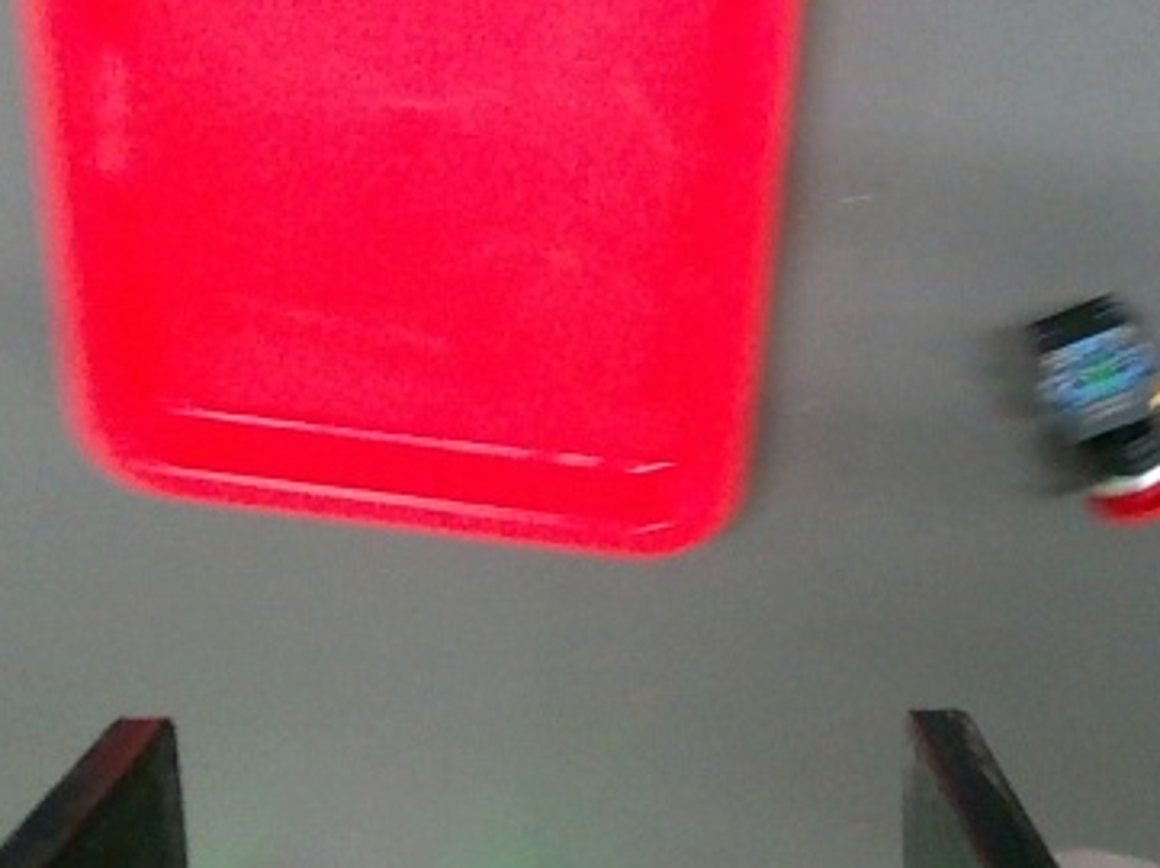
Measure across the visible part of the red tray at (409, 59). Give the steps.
Actual size ≈ 27.9 cm
Edge pixels: (23, 30), (793, 84)
Apparent size = sqrt((793 - 23)^2 + (84 - 30)^2) = 772 px
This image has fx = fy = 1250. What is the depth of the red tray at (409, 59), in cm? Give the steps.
Depth = focal length * actual size / apparent size = 1250 * 27.9 / 772 = 45.2 cm
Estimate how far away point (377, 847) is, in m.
0.599
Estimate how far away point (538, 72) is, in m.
0.445
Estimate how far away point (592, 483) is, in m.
0.500
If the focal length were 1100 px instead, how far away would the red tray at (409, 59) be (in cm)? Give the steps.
Depth = focal length * actual size / apparent size = 1100 * 27.9 / 772 = 39.8 cm
